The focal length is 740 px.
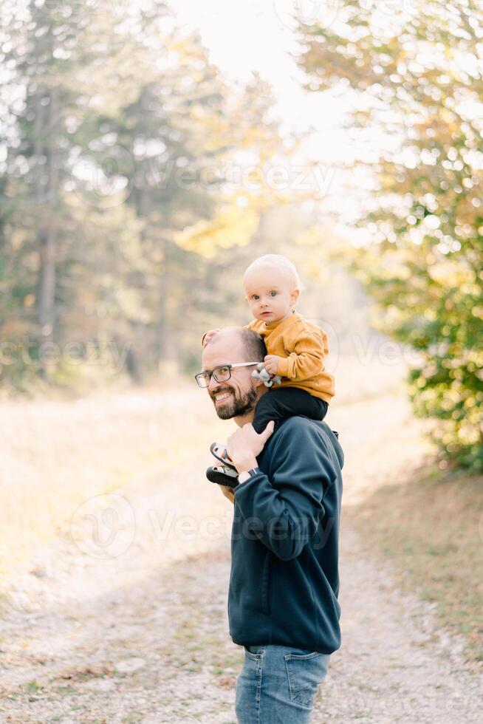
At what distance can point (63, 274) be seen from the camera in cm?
2269

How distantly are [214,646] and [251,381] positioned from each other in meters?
2.98

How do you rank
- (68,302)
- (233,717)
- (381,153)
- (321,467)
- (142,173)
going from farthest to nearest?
(142,173)
(68,302)
(381,153)
(233,717)
(321,467)

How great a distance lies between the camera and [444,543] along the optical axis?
266 inches

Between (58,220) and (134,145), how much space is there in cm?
799

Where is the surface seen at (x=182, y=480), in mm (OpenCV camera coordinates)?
(-791, 1598, 9945)

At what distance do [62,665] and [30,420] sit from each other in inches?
265

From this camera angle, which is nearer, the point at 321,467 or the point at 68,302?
the point at 321,467

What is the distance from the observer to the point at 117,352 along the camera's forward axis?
85.5 feet

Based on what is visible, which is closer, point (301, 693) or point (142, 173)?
point (301, 693)

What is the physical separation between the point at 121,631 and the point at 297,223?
34.1 m

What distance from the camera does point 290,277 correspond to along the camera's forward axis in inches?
101

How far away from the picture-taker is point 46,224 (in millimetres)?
20672

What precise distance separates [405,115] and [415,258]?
1.95m

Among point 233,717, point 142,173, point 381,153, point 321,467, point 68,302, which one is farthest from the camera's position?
point 142,173

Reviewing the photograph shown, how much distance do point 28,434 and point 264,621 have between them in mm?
8122

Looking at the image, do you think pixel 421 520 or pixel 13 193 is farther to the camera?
pixel 13 193

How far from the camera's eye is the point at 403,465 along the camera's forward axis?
10383mm

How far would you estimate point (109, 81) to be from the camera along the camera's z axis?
18594mm

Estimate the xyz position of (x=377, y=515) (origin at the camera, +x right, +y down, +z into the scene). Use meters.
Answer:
(1.51, 1.70, 8.20)

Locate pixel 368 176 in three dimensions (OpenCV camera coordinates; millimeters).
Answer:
(1372, -1992, 7945)

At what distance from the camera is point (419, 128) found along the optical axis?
6621mm

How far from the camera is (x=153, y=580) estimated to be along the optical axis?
6.26 m
